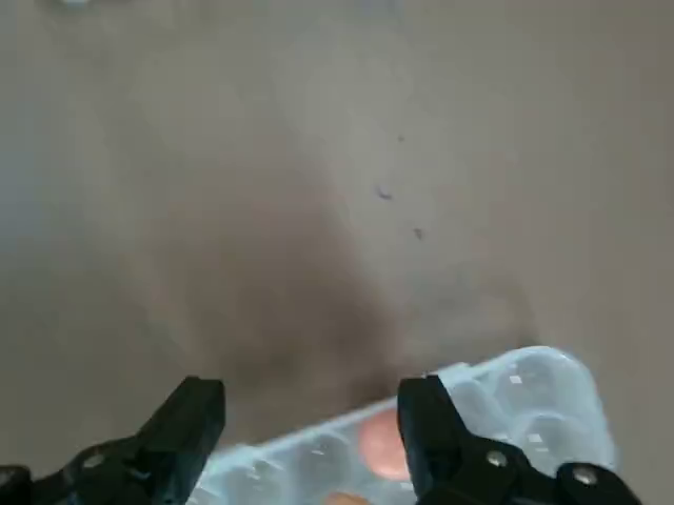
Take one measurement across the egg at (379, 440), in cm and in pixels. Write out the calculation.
True size ~ 3.7 cm
Edges: (374, 416), (388, 478)
Size in pixels = sqrt((388 - 374)**2 + (478 - 416)**2) = 64 px
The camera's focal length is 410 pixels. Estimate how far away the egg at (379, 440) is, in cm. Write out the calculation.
Depth = focal length * true size / size in pixels = 410 * 3.7 / 64 = 23.7 cm
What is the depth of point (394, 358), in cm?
28.1
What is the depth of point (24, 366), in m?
0.28
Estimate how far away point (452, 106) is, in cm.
25.9
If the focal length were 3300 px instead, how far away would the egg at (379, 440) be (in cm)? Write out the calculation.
Depth = focal length * true size / size in pixels = 3300 * 3.7 / 64 = 190.8 cm
